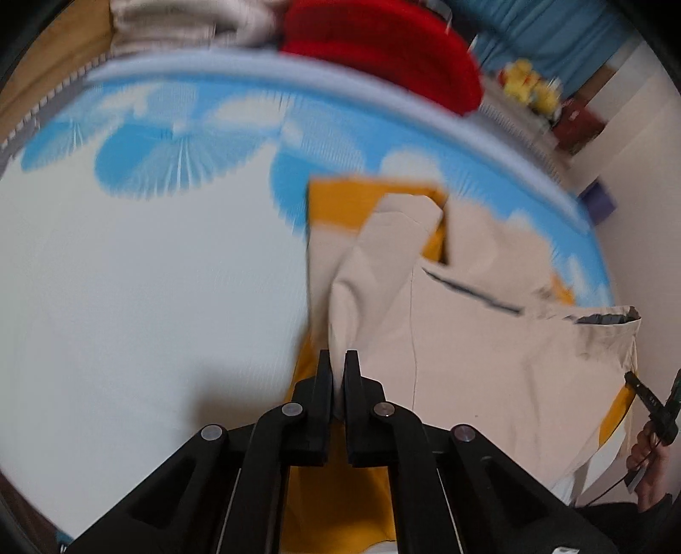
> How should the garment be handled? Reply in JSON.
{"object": "garment", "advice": "Grip a fold of the fabric gently, lift it slowly and avoid snagging it."}
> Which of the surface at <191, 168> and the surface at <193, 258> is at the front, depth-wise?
The surface at <193, 258>
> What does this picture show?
A black gripper reaches over a beige and mustard-yellow garment lying on a white and blue patterned surface, with a red item and other fabrics behind it.
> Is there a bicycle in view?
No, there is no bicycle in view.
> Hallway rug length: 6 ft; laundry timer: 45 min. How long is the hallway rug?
6 ft
